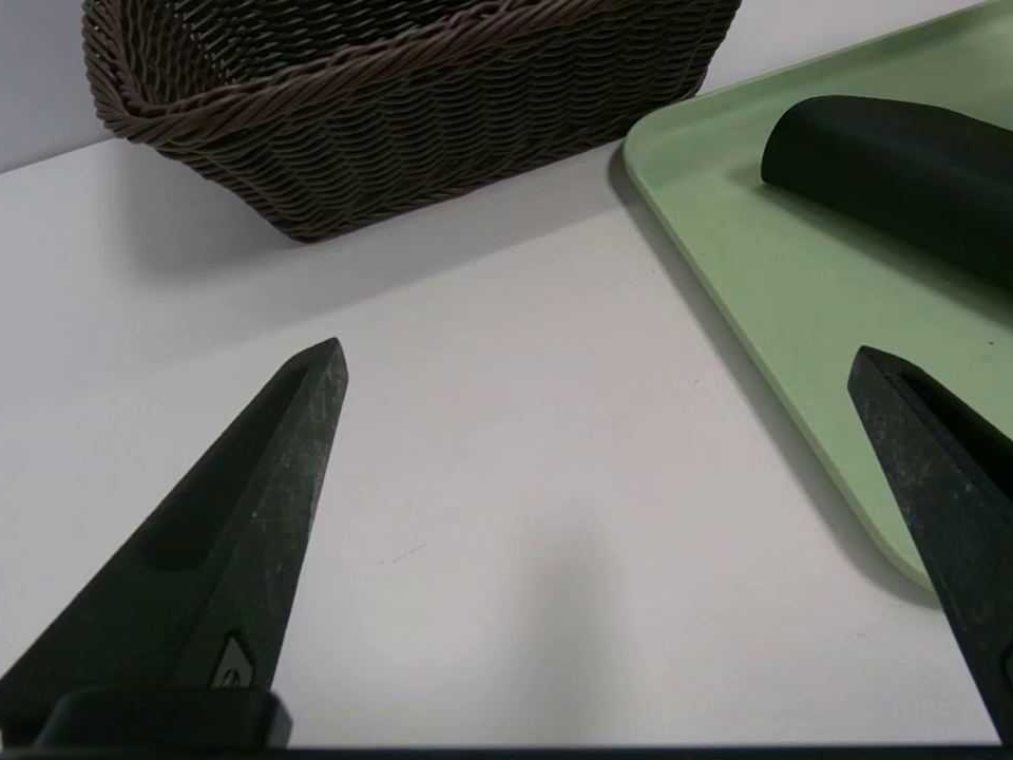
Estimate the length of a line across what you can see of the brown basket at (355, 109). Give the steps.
Actual size ≈ 23.6 cm
Opposite edges: (102, 120), (634, 120)
Size in pixels = 634 − 102 = 532 px
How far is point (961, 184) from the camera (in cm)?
25.6
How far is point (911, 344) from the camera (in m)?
0.264
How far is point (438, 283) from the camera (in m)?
0.319
